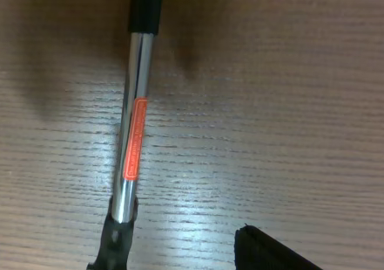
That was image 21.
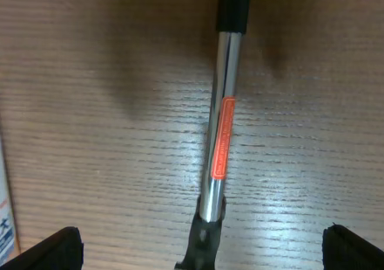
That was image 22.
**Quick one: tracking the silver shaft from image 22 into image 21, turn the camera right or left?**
left

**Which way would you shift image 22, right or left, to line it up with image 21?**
left

